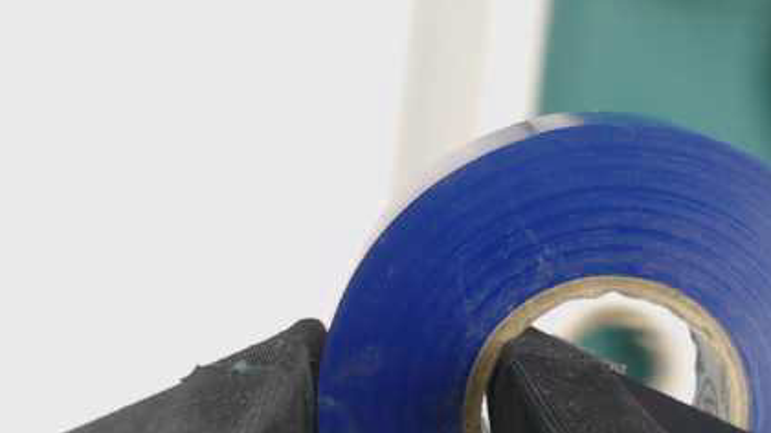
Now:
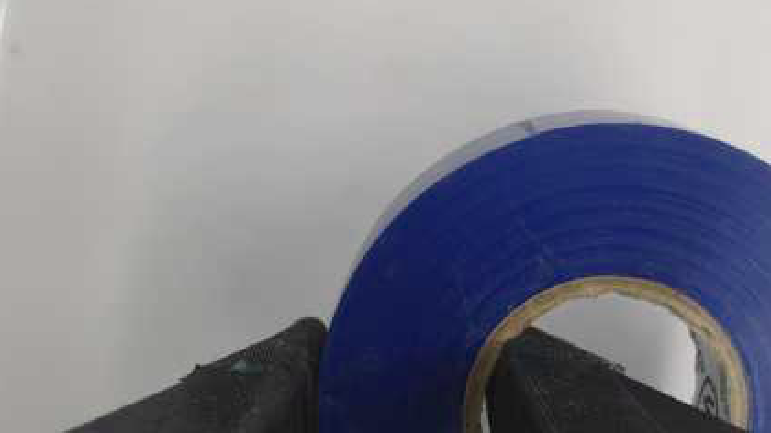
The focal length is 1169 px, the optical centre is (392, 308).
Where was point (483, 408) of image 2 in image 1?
moved
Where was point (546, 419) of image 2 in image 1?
on the gripper
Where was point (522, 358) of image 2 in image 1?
on the gripper
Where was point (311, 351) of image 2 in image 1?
on the gripper
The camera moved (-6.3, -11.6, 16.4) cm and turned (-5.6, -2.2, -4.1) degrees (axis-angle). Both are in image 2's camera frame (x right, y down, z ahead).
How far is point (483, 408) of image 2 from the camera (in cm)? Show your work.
Match in image 1: it moved, so can't triangulate
Depth by eye ≈ 13.6 cm
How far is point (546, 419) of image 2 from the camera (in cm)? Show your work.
Match in image 1: it moves with the camera, so can't triangulate
Depth by eye ≈ 10.7 cm
